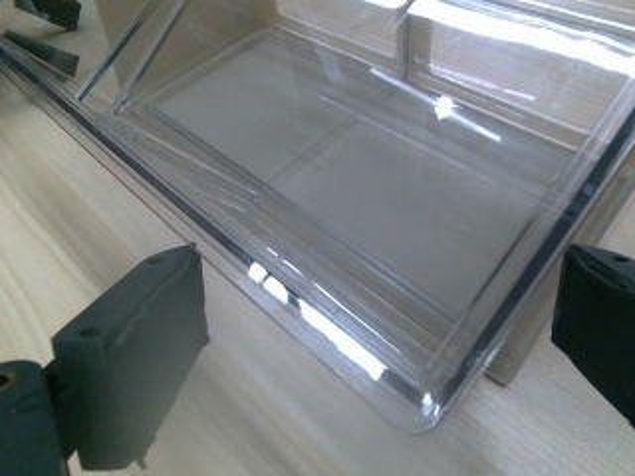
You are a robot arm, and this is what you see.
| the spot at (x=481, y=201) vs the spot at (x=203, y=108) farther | the spot at (x=203, y=108) |
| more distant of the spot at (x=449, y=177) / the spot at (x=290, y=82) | the spot at (x=290, y=82) |
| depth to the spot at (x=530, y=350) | 154 mm |
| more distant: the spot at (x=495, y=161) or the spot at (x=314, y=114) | the spot at (x=314, y=114) |
